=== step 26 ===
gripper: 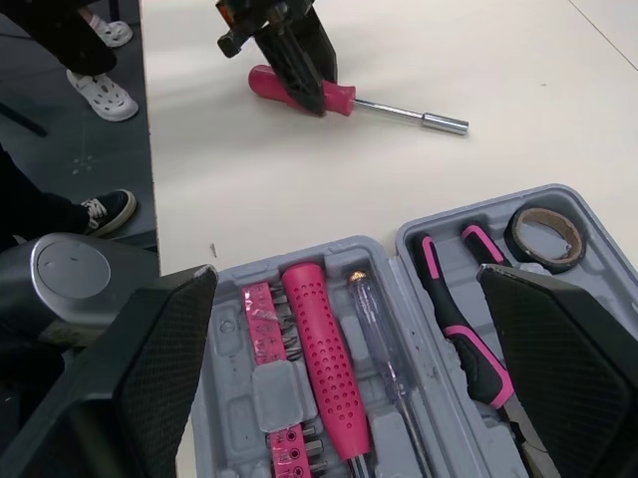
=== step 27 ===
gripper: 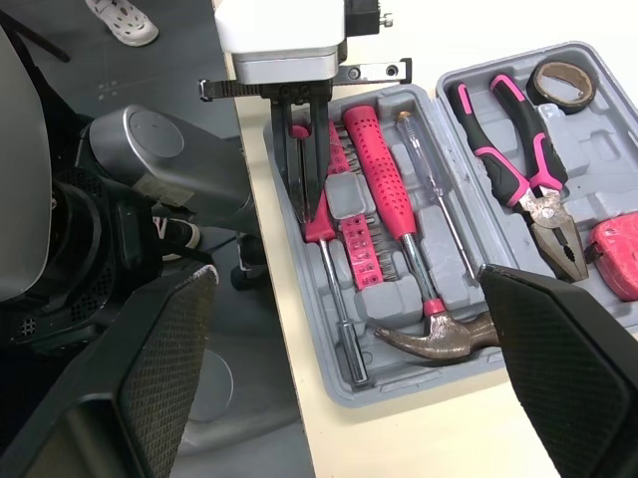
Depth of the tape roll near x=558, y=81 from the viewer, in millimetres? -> Approximately 281 millimeters
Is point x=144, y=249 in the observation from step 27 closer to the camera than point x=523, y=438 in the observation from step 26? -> No
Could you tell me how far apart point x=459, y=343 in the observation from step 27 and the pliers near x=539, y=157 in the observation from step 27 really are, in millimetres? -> Approximately 134 millimeters
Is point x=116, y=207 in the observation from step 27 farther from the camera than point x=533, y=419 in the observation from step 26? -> Yes
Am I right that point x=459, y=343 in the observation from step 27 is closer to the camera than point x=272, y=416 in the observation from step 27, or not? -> Yes
